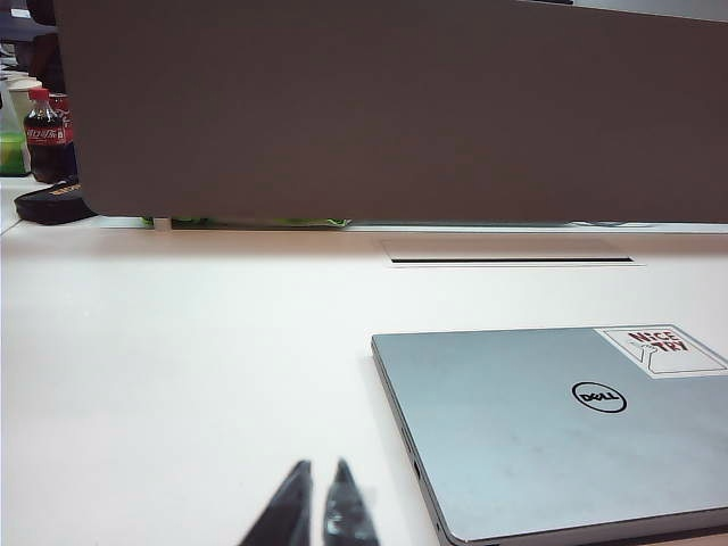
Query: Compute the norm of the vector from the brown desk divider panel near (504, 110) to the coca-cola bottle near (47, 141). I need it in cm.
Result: 77.8
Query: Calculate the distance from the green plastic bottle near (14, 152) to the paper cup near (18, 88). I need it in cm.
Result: 11.9
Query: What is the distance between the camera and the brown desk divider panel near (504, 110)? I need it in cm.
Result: 77.0
